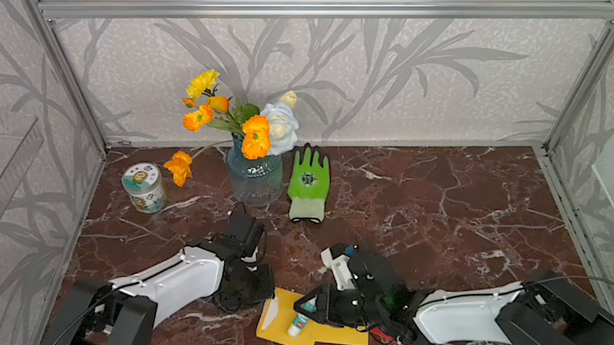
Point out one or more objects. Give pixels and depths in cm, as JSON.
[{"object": "small printed tin can", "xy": [145, 187], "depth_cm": 105.0}, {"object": "green work glove", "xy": [308, 187], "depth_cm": 113.5}, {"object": "blue glass vase", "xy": [245, 172], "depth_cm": 102.9}, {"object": "orange yellow artificial flowers", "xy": [271, 130], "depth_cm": 79.7}]
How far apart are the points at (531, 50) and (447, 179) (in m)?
0.347
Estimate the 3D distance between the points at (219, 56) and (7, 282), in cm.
62.9
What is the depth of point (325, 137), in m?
1.269
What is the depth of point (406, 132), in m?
1.250
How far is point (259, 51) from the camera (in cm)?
106.9
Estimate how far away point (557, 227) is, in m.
1.075
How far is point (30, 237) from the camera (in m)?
0.975
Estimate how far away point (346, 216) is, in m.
1.095
